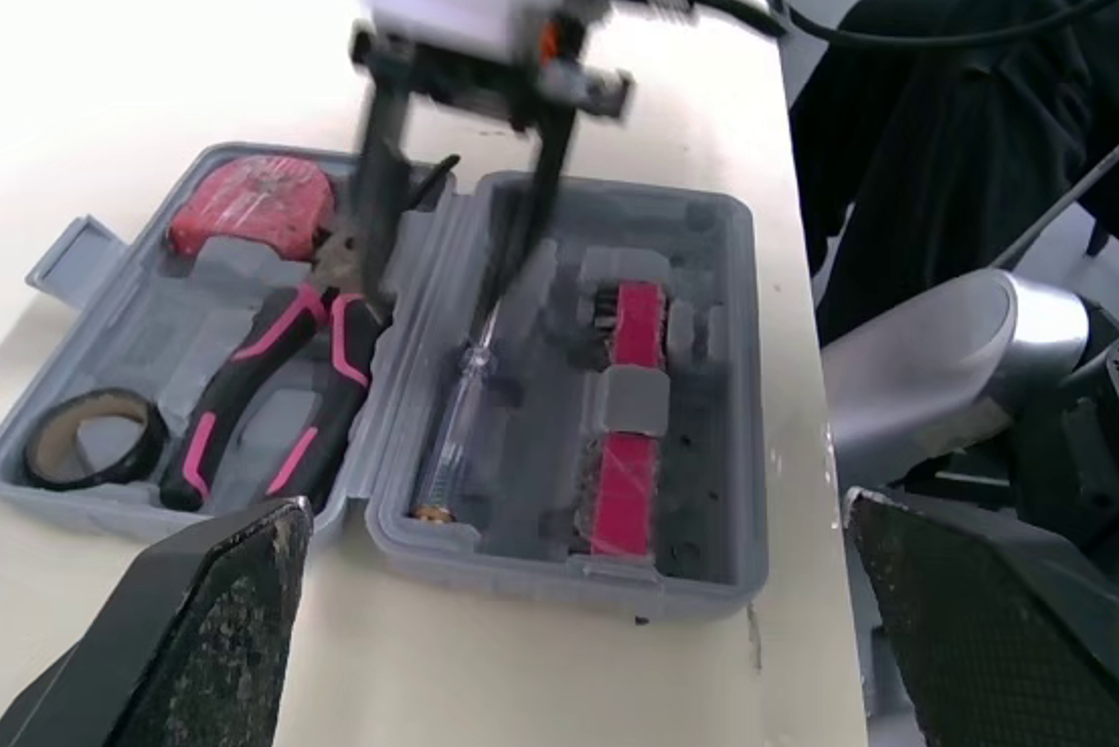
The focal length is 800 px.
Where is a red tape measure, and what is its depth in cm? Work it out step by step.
Position in the image: (255, 201)
Endpoints: (182, 204), (335, 210)
Span in the image = sqrt((335 - 182)^2 + (210 - 204)^2) = 153 px
Physical span: about 6.1 cm
Distance = focal length * physical span / span in the image = 800 * 6.1 / 153 = 31.9 cm
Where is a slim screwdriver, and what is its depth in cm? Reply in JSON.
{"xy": [468, 409], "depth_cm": 26.9}
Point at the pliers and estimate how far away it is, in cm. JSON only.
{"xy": [231, 393], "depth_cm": 25.9}
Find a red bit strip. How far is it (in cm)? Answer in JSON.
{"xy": [630, 440], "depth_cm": 25.4}
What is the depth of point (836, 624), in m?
0.24
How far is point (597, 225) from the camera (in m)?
0.34
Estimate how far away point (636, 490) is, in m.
0.24
